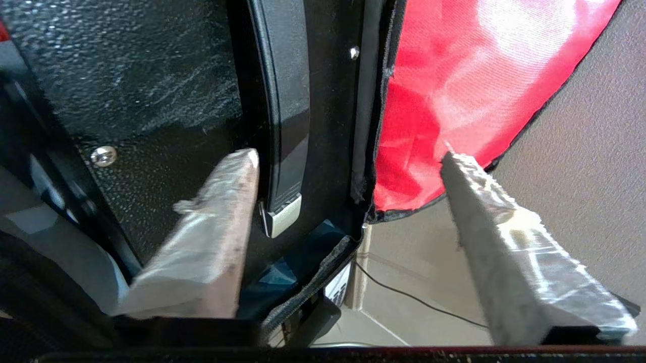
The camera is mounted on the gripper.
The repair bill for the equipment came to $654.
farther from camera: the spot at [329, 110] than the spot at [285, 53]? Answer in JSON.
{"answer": true}
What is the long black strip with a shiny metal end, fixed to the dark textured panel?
A strap-style handle
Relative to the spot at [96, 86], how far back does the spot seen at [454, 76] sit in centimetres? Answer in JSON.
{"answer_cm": 13.4}
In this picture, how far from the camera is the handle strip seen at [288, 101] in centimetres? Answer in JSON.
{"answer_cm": 15.3}
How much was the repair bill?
$654
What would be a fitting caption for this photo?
Gripper reaching toward a black case handle
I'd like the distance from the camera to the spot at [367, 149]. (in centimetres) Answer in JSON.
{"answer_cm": 25.0}
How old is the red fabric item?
The photo doesn't show how old the red fabric is, so I can't tell.
